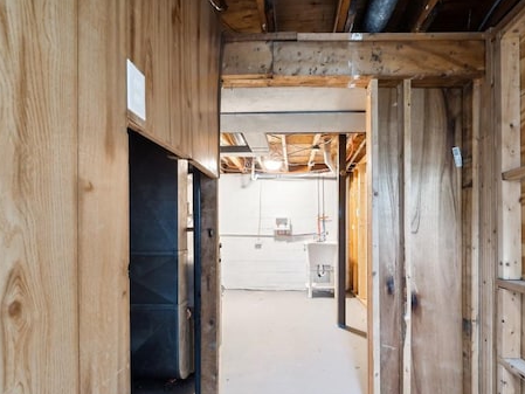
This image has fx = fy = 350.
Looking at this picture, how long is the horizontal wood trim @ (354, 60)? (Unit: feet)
5.0 ft.
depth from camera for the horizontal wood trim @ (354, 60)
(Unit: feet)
6.7 ft.
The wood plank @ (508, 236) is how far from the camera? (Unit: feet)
6.2 ft.
